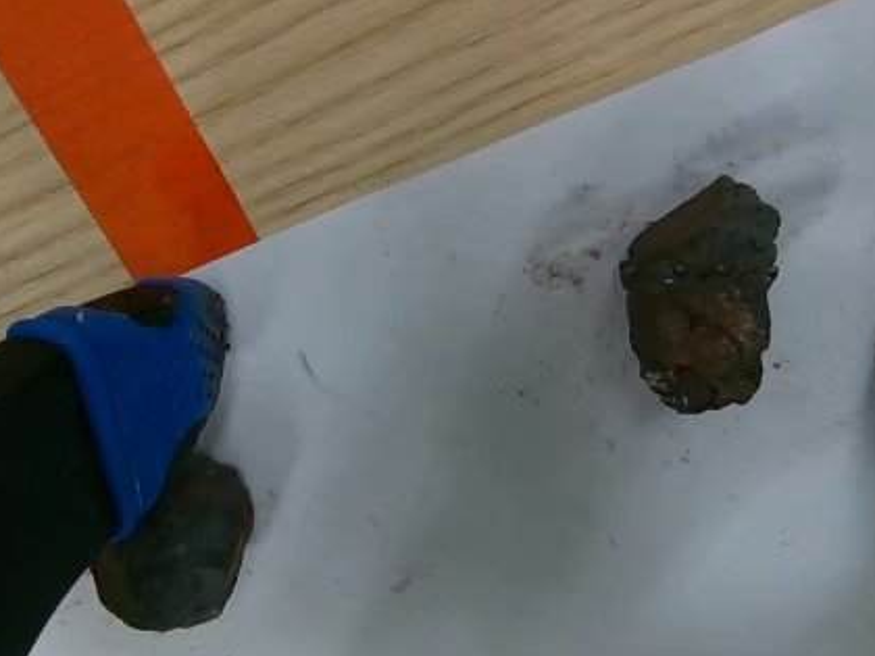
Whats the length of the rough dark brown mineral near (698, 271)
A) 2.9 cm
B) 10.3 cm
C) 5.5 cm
A
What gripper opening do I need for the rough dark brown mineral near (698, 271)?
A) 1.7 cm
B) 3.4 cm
A
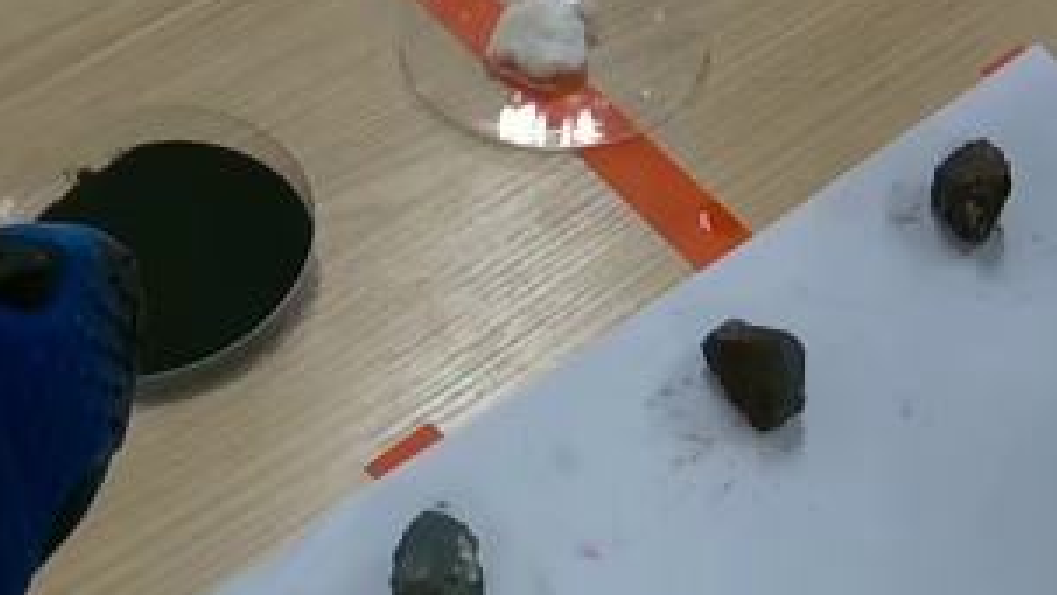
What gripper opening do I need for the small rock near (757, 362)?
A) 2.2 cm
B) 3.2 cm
A
